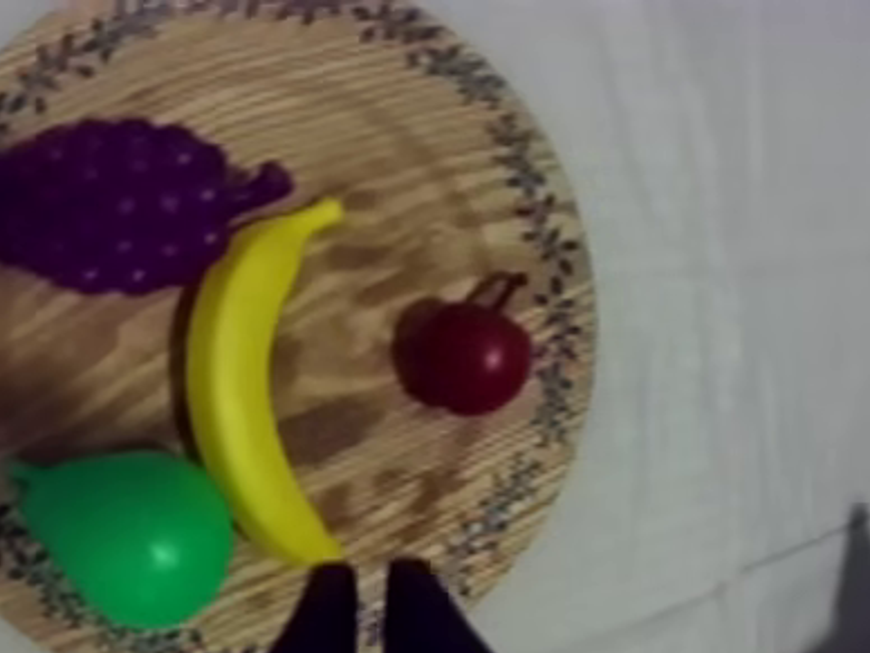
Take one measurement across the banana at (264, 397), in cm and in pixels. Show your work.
True size: about 13.5 cm
Opposite edges: (264, 221), (264, 550)
Size in the image = 550 - 221 = 329 px
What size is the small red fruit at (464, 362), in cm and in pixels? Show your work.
True size: about 4.7 cm
Opposite edges: (459, 304), (469, 416)
Size in the image = sqrt((469 - 459)^2 + (416 - 304)^2) = 112 px
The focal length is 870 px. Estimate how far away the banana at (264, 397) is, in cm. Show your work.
Distance from the camera = focal length * true size / size in the image = 870 * 13.5 / 329 = 35.7 cm
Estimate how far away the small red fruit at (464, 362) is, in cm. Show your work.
Distance from the camera = focal length * true size / size in the image = 870 * 4.7 / 112 = 36.5 cm
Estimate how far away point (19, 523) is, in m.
0.345
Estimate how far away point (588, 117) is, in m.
0.412
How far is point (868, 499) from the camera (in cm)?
50.1
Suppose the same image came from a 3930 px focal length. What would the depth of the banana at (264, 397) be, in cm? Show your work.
Distance from the camera = focal length * true size / size in the image = 3930 * 13.5 / 329 = 161.3 cm
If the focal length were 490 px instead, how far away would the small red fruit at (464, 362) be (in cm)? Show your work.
Distance from the camera = focal length * true size / size in the image = 490 * 4.7 / 112 = 20.6 cm
